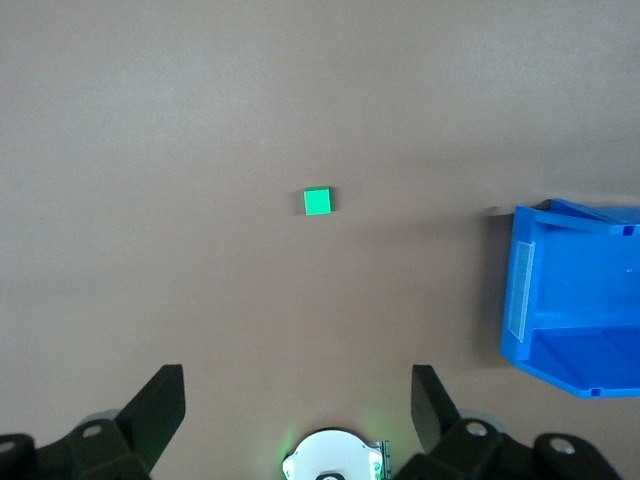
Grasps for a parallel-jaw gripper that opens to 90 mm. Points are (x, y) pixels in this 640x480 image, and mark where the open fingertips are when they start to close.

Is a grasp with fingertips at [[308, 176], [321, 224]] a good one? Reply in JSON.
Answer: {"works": true}

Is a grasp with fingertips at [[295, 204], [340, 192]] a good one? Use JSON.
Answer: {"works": true}

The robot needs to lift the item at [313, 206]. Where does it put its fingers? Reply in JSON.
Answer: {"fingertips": [[298, 201], [336, 199]]}

